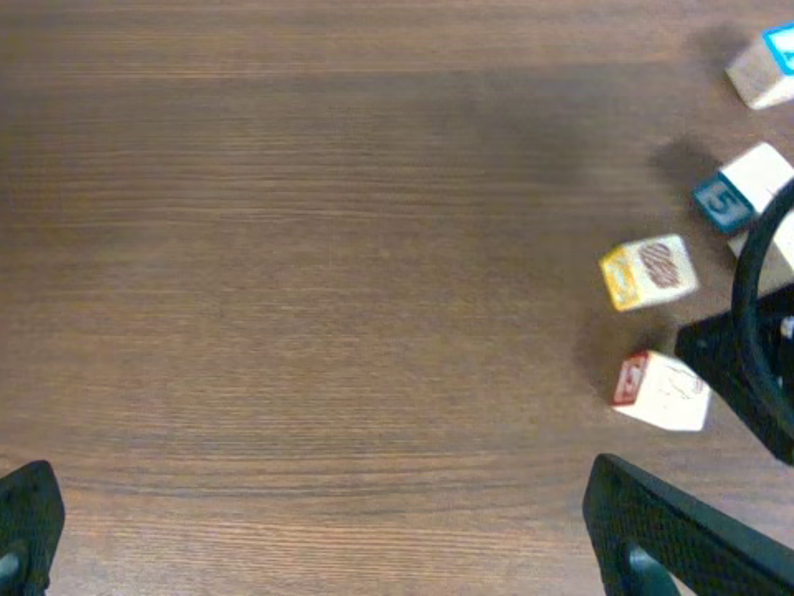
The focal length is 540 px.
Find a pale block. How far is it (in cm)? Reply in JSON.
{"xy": [647, 270], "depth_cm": 27.5}
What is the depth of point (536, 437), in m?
0.29
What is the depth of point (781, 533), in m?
0.27
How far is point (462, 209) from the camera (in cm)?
32.5
